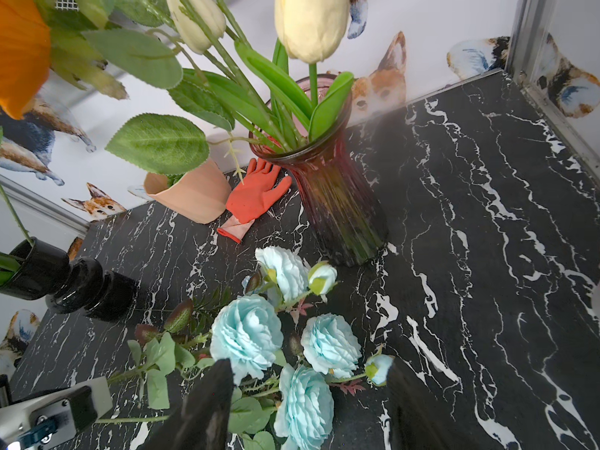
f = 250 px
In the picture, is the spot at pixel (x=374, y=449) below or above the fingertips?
below
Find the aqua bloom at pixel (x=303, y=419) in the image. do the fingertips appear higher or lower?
higher
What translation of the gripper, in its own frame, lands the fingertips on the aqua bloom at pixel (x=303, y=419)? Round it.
1 centimetre left, 17 centimetres down, 8 centimetres forward
